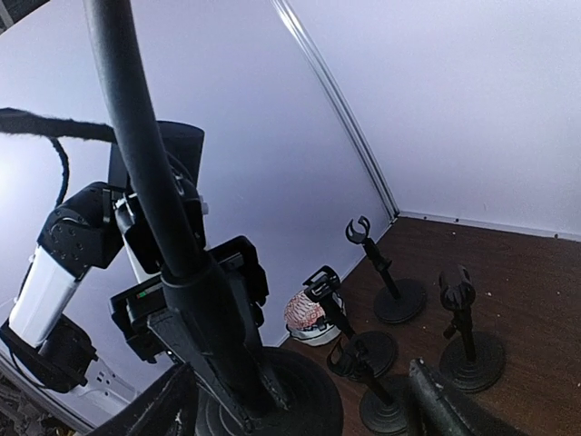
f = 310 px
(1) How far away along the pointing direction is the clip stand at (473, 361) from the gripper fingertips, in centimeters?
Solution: About 20.7 centimetres.
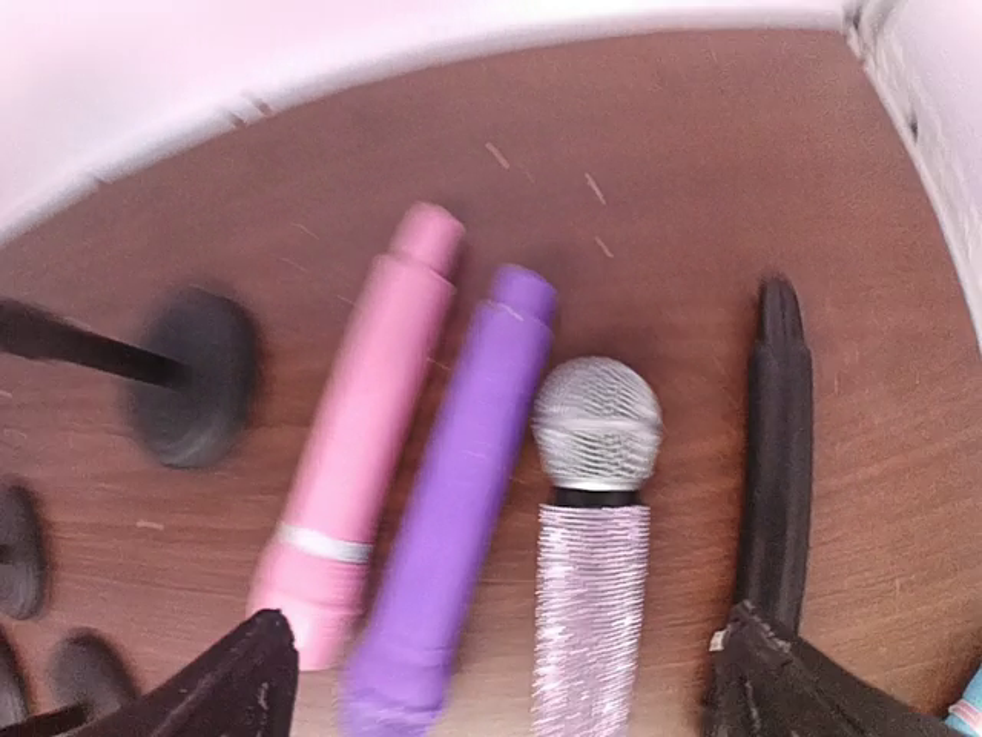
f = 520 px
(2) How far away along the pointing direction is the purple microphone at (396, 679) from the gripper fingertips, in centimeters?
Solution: About 5.9 centimetres.
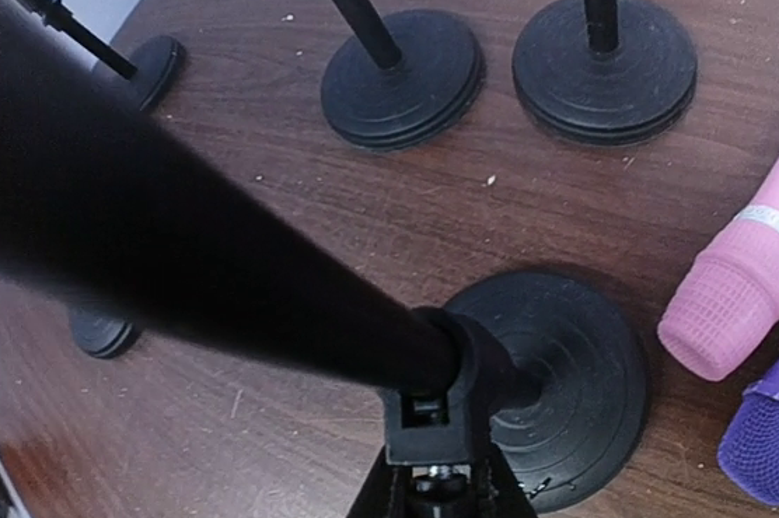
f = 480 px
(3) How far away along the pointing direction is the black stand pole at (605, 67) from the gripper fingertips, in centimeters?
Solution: About 18.4 centimetres.
